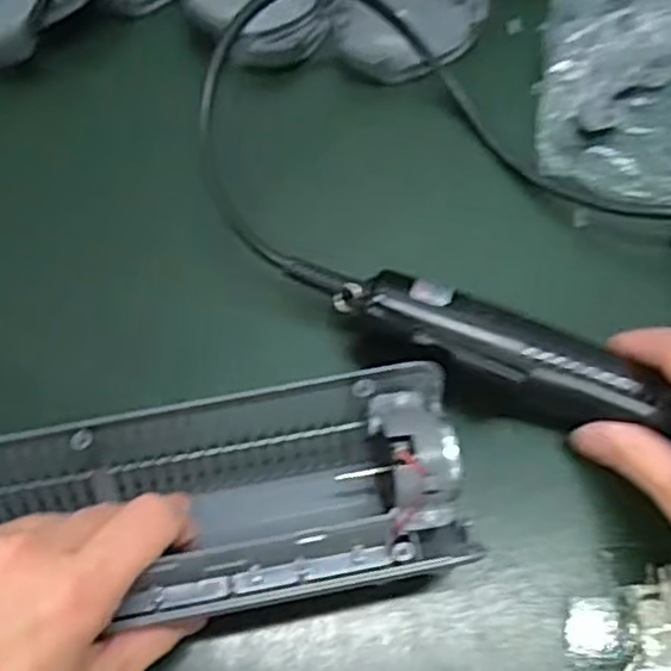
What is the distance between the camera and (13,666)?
0.747 feet

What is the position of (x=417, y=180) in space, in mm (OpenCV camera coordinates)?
(43, -80, 458)

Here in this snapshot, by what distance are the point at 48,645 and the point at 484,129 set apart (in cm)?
34.1

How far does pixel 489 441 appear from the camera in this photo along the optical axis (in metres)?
0.383

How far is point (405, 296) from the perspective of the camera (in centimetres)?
36.1

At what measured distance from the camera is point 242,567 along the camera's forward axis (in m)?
0.281

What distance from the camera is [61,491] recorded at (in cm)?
32.9

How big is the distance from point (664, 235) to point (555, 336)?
117 millimetres

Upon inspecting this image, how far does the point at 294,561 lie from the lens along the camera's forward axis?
0.938 ft

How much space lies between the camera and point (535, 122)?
44.6 centimetres

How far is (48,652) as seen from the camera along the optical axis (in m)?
0.232

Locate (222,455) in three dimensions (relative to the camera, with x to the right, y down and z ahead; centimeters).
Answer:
(-5.1, 5.5, 33.9)

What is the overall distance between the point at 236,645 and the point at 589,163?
1.006 ft

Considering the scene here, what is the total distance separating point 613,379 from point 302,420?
13.6 centimetres

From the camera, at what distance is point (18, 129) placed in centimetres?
45.6

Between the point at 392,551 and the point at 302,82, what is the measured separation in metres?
0.290

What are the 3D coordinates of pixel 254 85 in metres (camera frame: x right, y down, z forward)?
(-0.048, -0.135, 0.473)
